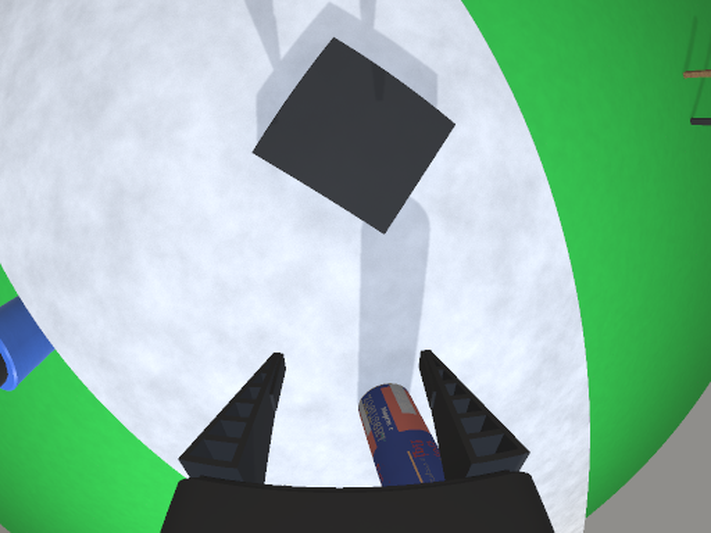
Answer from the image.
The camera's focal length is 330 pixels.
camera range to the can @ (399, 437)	225 millimetres.
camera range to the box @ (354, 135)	197 millimetres.
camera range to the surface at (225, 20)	185 millimetres.
